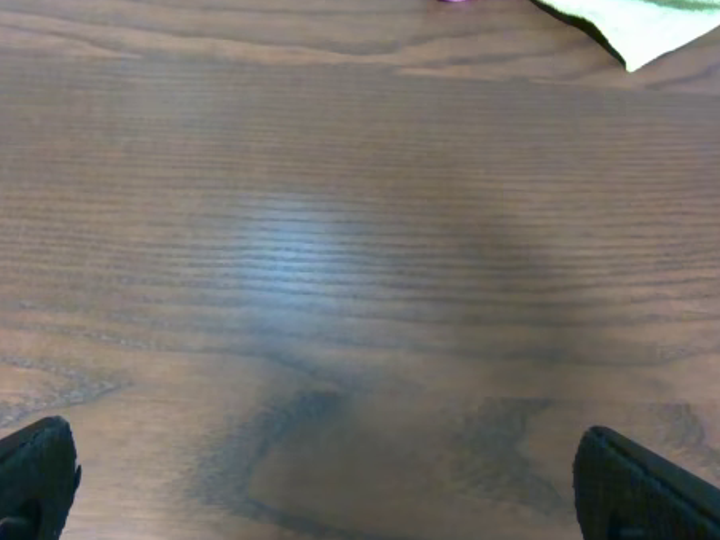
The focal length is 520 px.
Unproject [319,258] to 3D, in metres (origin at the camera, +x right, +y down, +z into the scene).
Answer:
(-0.018, -0.005, 0.219)

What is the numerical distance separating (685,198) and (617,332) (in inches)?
3.56

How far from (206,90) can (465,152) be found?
13.6 cm

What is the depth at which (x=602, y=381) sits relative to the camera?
207 millimetres

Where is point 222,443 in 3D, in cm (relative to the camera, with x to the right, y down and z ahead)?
(-4.8, 6.1, 17.6)

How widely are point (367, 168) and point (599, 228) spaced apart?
0.363ft

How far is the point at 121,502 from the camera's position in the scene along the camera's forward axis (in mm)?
163

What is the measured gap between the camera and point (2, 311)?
0.621ft

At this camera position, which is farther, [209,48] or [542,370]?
[209,48]

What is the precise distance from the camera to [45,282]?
197 millimetres

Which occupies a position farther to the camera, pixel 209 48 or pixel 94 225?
pixel 209 48

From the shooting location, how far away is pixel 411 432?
0.187 meters

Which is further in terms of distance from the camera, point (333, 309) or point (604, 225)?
point (604, 225)

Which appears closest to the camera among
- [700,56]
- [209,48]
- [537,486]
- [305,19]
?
[537,486]

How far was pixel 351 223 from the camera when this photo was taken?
230mm

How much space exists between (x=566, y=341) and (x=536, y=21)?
0.696 feet

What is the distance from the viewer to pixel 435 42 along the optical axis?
302mm

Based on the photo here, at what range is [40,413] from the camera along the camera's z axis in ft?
0.566

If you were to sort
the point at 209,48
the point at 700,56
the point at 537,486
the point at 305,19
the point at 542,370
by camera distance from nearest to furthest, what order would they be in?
the point at 537,486, the point at 542,370, the point at 209,48, the point at 305,19, the point at 700,56

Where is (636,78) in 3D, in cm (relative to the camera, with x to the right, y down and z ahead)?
(15.7, -10.9, 30.5)

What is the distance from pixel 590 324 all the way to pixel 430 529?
4.20 inches

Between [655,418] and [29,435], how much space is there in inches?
8.18

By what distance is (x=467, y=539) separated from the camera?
17.2cm
